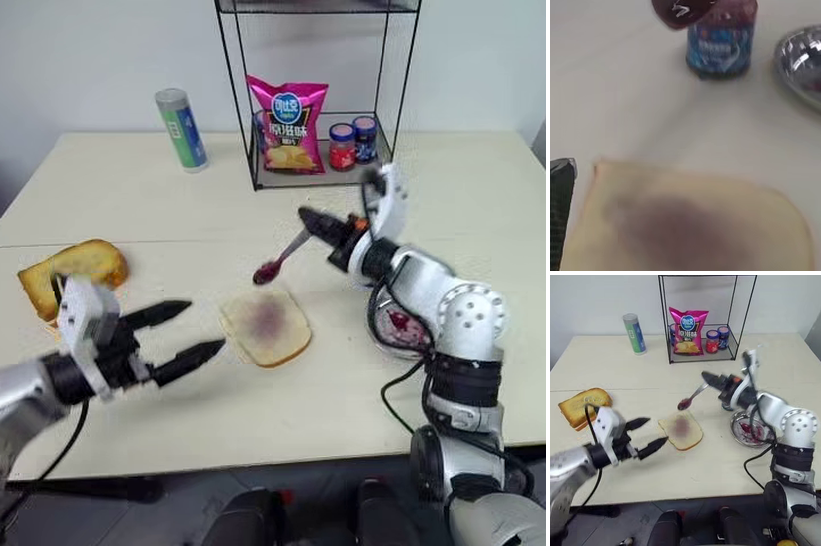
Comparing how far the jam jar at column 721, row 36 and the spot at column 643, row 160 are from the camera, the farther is the jam jar at column 721, row 36.
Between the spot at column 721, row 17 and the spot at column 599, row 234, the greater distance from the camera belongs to the spot at column 721, row 17.
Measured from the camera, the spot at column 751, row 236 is 9.0 in away.
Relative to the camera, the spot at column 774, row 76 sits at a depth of 14.2 in.
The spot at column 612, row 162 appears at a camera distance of 10.5 in.
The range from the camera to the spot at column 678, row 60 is 14.9 in.
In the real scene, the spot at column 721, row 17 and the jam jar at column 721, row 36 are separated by 0.6 in, point to point.
